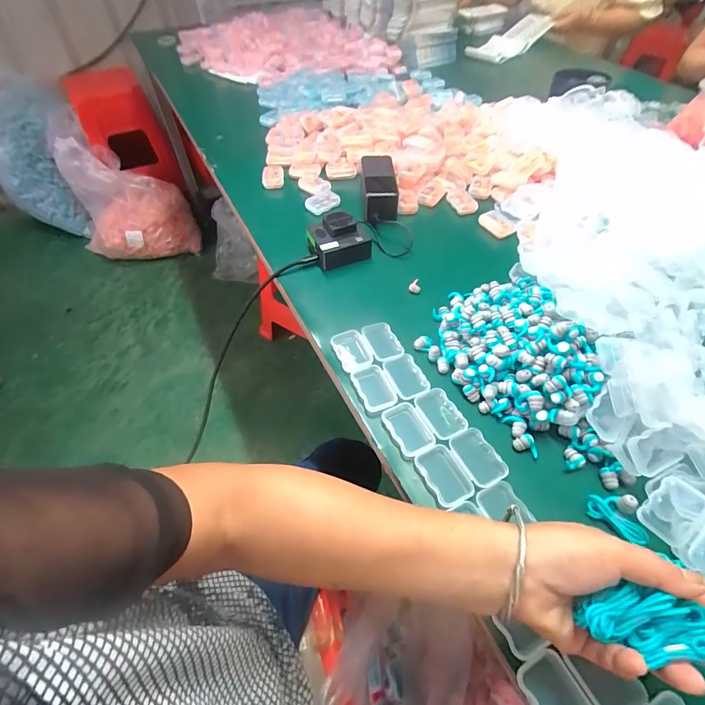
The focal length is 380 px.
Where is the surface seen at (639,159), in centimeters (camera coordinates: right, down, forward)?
(49.1, -33.1, 65.8)

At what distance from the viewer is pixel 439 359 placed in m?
0.442

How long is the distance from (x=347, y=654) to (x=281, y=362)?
3.239 ft

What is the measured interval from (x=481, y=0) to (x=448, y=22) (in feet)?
1.346

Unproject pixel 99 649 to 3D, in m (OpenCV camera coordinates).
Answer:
(-0.128, 0.150, 0.194)

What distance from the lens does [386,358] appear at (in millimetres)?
446

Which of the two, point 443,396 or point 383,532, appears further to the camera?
point 443,396

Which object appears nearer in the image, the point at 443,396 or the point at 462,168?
the point at 443,396

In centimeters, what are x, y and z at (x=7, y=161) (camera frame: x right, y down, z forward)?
(-160.0, -88.5, 178.3)

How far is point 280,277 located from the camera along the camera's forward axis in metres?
0.542

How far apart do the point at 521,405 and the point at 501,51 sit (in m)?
1.152

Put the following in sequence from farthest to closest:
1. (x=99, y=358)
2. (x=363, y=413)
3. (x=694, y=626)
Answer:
(x=99, y=358)
(x=363, y=413)
(x=694, y=626)

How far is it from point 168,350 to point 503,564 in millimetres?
1445

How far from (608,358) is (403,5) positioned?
98.4 centimetres

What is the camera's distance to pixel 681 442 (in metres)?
0.364

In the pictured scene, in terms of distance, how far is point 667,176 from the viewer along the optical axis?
620 millimetres

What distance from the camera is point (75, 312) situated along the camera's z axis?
1.617 metres

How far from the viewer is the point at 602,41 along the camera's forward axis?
1.282m

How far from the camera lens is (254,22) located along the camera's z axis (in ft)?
3.685

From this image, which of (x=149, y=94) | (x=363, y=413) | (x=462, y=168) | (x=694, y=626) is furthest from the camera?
(x=149, y=94)

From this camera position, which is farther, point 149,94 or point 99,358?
point 149,94

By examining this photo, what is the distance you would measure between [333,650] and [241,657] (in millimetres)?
245

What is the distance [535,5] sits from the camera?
4.019ft
